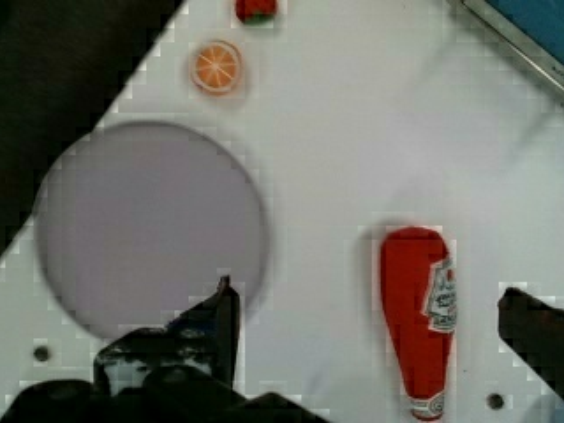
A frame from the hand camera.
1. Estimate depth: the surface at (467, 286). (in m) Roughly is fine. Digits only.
0.53
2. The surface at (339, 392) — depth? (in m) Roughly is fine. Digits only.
0.53
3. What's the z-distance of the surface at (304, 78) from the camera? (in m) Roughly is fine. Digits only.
0.52
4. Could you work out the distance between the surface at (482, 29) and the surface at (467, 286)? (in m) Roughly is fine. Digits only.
0.25
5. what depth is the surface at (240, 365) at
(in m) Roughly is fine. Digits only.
0.52
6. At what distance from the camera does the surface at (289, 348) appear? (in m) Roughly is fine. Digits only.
0.52
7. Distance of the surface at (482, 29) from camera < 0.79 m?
Yes.
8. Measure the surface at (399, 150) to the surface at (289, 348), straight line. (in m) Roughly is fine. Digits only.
0.22
